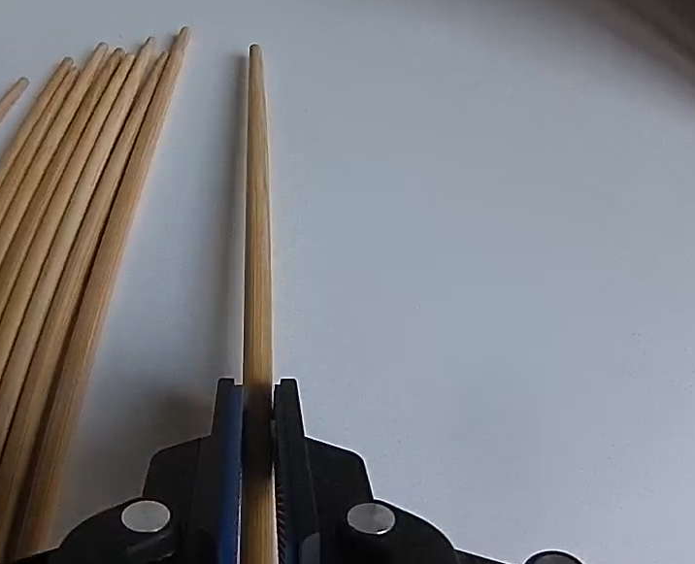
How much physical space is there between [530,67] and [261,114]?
0.110 meters

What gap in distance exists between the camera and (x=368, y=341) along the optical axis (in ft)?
0.491

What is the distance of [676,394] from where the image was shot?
144mm

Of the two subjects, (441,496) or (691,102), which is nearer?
(441,496)

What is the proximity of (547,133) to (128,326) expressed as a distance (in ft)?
0.493

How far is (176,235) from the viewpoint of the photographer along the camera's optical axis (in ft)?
0.540

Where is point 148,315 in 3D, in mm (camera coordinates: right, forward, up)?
(-52, 150, -9)

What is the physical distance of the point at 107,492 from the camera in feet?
0.404

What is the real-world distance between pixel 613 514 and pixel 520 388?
0.040 m

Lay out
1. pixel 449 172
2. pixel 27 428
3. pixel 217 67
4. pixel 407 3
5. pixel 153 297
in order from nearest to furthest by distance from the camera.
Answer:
pixel 27 428 < pixel 153 297 < pixel 449 172 < pixel 217 67 < pixel 407 3

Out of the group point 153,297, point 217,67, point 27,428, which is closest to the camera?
point 27,428

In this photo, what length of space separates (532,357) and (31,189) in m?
0.156

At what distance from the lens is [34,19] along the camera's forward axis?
230 mm

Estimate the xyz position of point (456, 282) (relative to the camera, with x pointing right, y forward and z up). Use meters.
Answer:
(0.030, 0.160, 0.000)

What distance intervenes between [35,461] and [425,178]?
0.136 meters

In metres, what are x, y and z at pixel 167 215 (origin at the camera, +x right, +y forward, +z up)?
(-0.053, 0.168, 0.020)

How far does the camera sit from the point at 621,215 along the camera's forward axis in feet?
0.581

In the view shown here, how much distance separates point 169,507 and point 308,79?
166 mm

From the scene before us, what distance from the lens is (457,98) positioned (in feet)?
0.664

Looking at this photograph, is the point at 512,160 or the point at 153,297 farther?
the point at 512,160

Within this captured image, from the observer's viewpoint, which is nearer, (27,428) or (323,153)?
(27,428)

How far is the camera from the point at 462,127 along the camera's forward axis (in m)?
0.194

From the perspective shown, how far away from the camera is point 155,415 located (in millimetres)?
135
